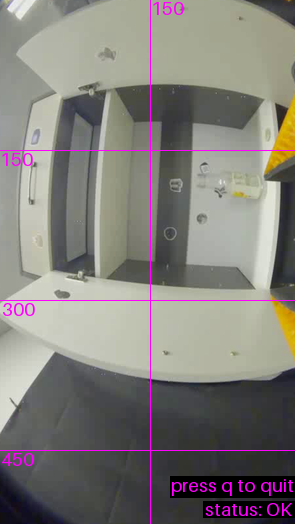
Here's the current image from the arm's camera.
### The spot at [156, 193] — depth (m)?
0.687

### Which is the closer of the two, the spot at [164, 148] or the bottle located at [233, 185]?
bottle located at [233, 185]

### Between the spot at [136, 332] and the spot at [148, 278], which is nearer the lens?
spot at [136, 332]

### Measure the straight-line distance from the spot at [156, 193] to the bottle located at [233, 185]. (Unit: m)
0.324

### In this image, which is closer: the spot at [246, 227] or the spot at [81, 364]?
spot at [246, 227]

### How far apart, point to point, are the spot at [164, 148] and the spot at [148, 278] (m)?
0.450

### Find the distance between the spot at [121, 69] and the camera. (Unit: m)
0.306

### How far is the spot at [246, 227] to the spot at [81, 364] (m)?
1.301

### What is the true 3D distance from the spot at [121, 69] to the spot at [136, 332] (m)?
0.522

